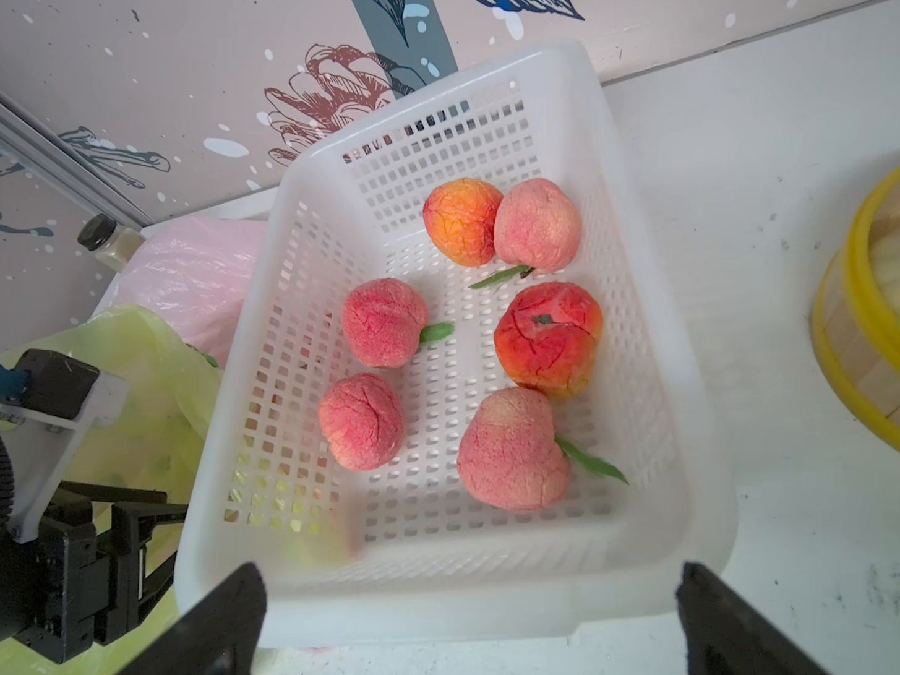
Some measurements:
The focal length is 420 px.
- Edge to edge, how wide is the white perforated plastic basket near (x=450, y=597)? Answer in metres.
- 0.257 m
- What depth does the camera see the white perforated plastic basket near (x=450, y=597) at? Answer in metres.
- 0.166 m
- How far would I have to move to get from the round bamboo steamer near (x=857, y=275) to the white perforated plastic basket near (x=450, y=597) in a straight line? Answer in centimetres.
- 23.4 cm
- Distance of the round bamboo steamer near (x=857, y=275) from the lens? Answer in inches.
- 7.9 in
